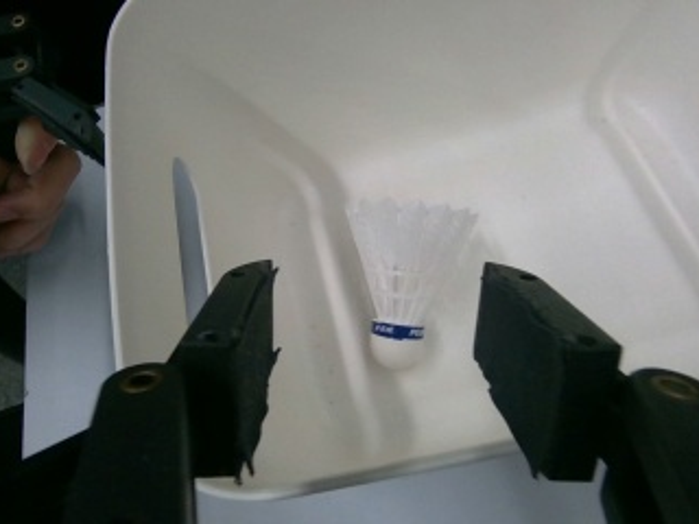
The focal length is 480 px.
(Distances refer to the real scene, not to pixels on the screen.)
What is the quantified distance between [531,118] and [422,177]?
73 mm

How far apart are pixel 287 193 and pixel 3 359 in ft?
3.63

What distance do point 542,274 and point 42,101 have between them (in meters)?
0.24

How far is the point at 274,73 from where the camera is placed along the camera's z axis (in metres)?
0.22

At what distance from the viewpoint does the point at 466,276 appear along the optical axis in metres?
0.26

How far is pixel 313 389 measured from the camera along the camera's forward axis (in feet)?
0.79

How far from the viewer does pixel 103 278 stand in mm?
293

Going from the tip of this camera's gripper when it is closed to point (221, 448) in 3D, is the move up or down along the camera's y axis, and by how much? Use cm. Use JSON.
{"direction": "down", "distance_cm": 2.3}

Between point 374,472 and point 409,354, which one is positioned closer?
point 374,472

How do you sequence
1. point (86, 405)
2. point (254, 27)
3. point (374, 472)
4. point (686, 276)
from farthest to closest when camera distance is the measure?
point (86, 405) → point (686, 276) → point (254, 27) → point (374, 472)

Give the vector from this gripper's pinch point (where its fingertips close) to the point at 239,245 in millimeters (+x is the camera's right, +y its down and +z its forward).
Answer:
(-56, -14, 110)

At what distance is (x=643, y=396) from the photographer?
0.07 meters

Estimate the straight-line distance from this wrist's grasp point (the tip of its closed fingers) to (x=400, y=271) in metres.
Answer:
0.12

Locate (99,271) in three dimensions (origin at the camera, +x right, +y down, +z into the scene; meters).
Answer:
(-0.160, 0.006, 0.296)

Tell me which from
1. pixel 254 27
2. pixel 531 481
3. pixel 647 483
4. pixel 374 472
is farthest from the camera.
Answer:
pixel 531 481

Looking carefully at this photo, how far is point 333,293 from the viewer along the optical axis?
263 mm

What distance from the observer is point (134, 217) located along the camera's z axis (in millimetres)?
138

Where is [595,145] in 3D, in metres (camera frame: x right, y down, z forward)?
(0.140, -0.067, 0.277)

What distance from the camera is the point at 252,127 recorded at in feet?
0.79

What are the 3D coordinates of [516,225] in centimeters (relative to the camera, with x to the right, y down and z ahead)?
(9.2, -2.0, 26.6)

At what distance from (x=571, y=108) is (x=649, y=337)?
0.448 feet

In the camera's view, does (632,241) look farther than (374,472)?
Yes

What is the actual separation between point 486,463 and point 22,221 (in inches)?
9.86

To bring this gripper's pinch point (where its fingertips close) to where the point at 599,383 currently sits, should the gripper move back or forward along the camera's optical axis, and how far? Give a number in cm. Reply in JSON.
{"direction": "back", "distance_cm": 4.1}

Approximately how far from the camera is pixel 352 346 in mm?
251

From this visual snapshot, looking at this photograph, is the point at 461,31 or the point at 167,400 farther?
the point at 461,31

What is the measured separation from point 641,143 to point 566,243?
7.4 centimetres
